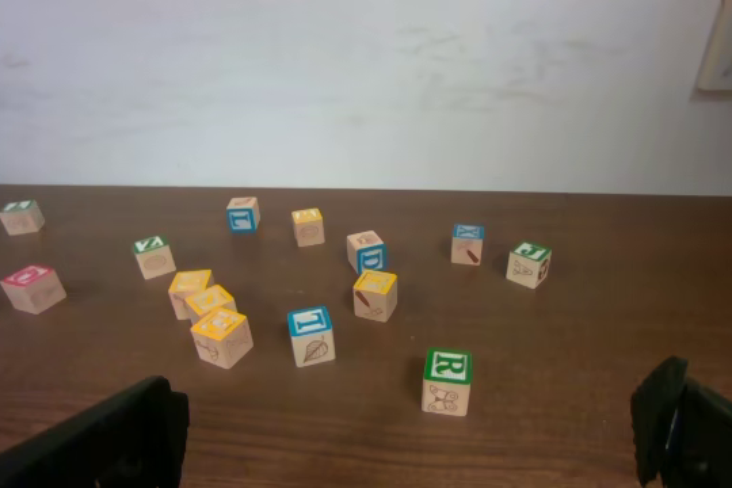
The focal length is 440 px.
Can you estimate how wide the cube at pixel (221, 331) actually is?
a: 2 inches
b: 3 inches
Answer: a: 2 inches
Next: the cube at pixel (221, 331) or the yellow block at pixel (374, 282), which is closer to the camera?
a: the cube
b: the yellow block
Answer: a: the cube
